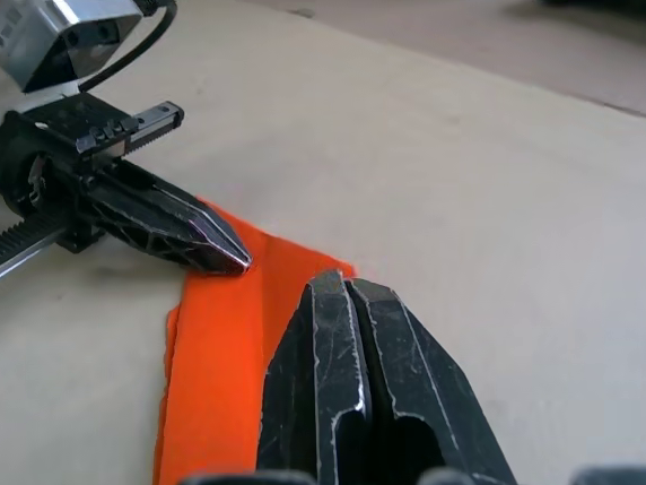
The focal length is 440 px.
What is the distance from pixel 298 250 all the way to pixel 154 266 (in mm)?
67

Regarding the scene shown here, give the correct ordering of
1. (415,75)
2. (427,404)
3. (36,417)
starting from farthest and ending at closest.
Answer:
(415,75) → (36,417) → (427,404)

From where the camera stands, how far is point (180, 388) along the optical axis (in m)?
0.15

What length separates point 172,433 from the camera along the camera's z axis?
0.14 m

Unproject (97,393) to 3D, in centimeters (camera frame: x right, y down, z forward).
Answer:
(-7.9, 5.3, 15.2)

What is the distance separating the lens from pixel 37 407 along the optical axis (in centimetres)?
15.0

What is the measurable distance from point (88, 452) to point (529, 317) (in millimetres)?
160

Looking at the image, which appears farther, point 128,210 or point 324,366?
point 128,210

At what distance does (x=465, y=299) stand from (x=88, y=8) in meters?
0.17

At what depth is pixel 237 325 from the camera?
172 millimetres

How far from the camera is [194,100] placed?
29.8cm

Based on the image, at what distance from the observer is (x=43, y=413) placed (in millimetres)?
148

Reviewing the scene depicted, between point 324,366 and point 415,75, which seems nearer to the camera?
point 324,366

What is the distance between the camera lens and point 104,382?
0.508 feet

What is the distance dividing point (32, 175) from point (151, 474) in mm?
124

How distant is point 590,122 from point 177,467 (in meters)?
0.26

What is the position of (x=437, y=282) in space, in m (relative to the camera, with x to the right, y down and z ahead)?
(0.047, 0.016, 0.181)

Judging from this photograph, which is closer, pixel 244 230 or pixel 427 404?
pixel 427 404

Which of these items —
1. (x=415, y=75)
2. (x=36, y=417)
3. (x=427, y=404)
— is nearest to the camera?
(x=427, y=404)

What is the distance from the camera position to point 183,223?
18.2cm

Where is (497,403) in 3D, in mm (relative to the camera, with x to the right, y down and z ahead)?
(57, 52, 145)

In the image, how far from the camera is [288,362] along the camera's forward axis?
6.8 cm

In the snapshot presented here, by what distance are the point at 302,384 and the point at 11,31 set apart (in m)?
0.16
